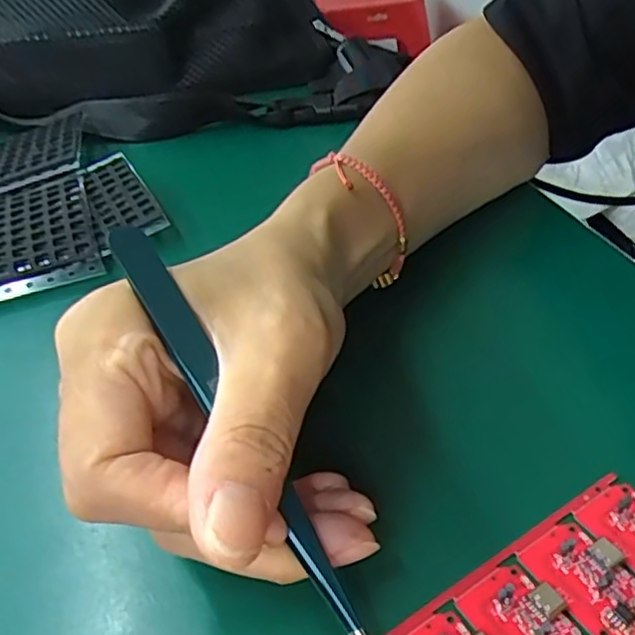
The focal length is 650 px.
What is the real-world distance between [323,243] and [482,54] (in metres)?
0.15

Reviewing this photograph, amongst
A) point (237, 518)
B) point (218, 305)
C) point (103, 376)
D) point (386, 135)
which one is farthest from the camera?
point (386, 135)

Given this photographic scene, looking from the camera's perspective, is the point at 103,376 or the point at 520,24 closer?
the point at 103,376

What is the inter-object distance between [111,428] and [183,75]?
370 mm

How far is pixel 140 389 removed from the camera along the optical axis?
15.8 cm

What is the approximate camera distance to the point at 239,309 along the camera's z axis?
0.569 feet

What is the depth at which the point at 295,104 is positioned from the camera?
1.396 ft

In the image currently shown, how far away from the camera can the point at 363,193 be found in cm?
24.2

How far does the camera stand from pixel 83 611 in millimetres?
180

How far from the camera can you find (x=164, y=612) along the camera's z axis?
17.7cm

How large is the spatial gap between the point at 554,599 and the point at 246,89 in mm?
405

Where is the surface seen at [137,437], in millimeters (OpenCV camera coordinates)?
(-41, 28, 152)

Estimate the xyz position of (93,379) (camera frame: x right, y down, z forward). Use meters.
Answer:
(-0.051, 0.015, 0.154)

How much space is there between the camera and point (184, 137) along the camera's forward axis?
0.43 meters

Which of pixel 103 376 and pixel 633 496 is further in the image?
pixel 633 496

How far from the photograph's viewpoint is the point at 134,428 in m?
0.15

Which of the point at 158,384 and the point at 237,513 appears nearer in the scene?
the point at 237,513

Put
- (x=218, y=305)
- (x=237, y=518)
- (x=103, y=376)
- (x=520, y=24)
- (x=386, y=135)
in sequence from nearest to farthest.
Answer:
(x=237, y=518) → (x=103, y=376) → (x=218, y=305) → (x=386, y=135) → (x=520, y=24)

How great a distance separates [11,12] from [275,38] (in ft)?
0.56

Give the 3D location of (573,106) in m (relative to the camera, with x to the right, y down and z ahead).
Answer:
(0.121, -0.098, 0.305)

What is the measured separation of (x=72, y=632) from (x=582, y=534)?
143mm

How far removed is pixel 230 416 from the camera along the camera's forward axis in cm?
14.9

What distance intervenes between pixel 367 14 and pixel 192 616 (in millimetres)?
1743
